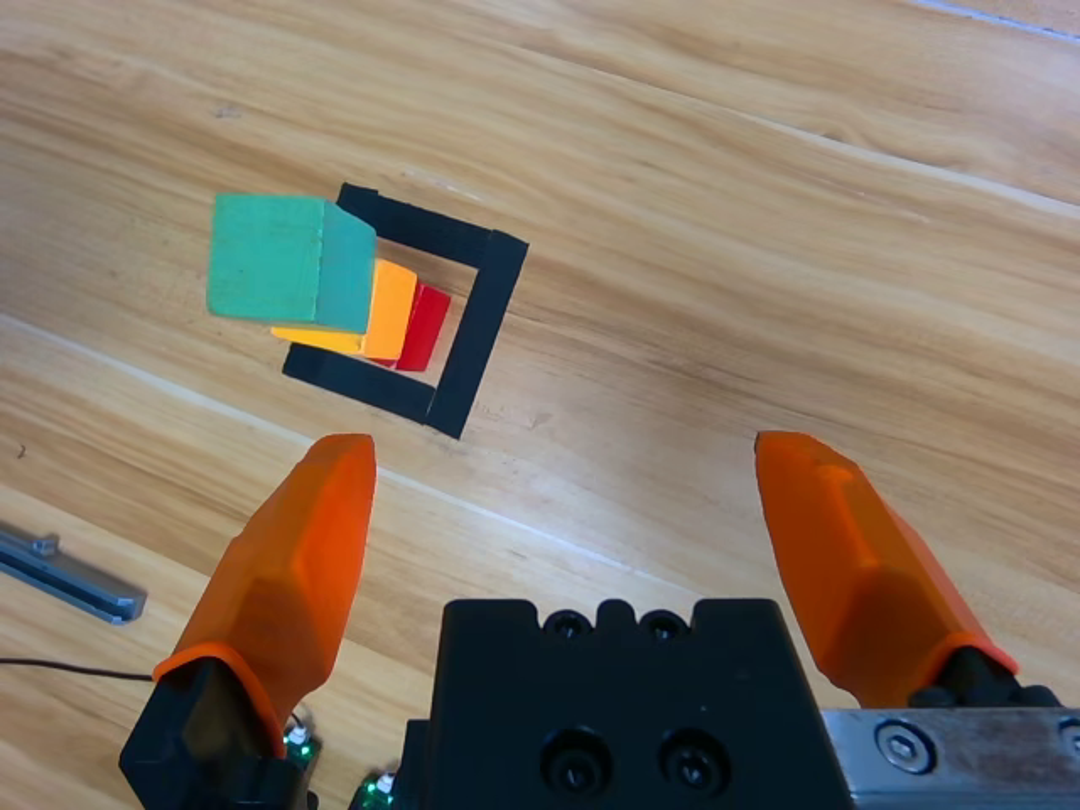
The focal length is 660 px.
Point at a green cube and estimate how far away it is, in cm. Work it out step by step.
Location: (291, 257)
Edge pixels: (212, 252), (371, 268)
Size in the image = √((371 - 212)² + (268 - 252)²) = 160 px
True size ≈ 5.3 cm
Distance from the camera = focal length · true size / size in the image = 660 · 5.3 / 160 = 21.9 cm
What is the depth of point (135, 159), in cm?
35.5
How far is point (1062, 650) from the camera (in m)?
0.289
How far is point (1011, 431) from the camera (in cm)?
28.9
